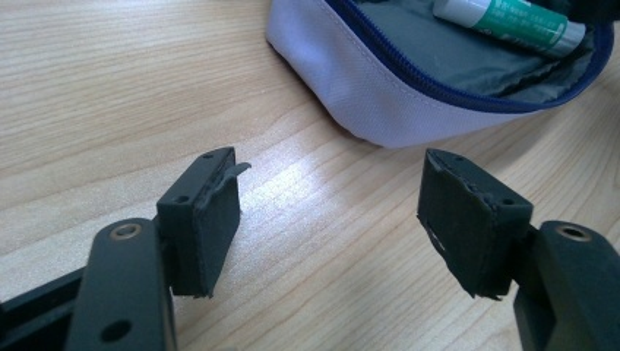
Between pixel (385, 319) and pixel (332, 89), the object deeper in the scene is pixel (332, 89).
Checking pixel (584, 253) against the wooden table located at (110, 88), the one with less depth is pixel (584, 253).
Between pixel (552, 278) and pixel (477, 328), the object deeper in the scene is pixel (477, 328).
In this image, the depth of pixel (139, 98) is roughly 5.0 in.
The estimated depth of pixel (433, 233) from the camera is 3.8 in.
In the real scene, pixel (552, 278) and the wooden table located at (110, 88) are separated by 6.0 in, point to point.
The distance from pixel (385, 319) to pixel (433, 233) is 1.6 in.
Measured in 3D, the distance from pixel (332, 89) to pixel (477, 328) is 4.5 in.
